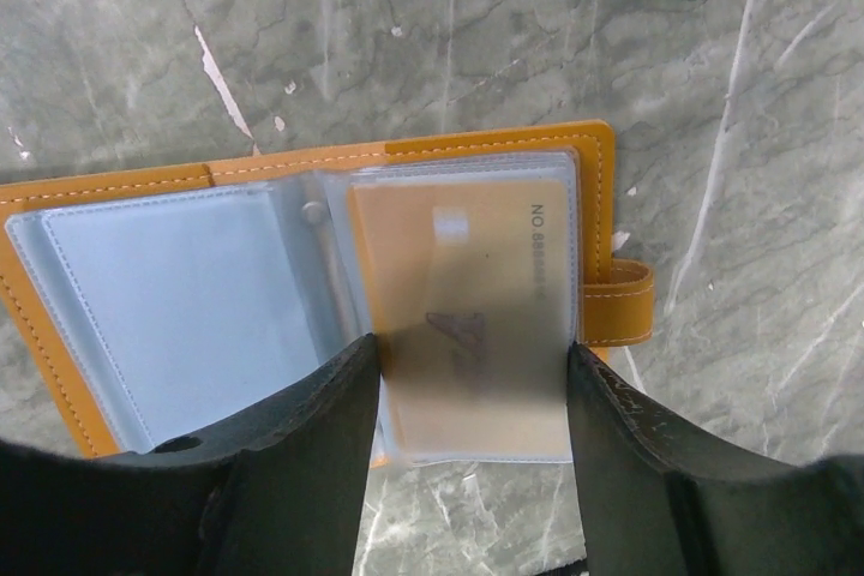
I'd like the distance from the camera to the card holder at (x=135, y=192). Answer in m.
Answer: 0.126 m
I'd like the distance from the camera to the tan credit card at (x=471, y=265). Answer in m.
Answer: 0.129 m
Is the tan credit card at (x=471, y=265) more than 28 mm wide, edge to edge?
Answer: Yes
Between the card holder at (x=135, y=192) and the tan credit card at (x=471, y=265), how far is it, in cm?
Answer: 8.4 cm
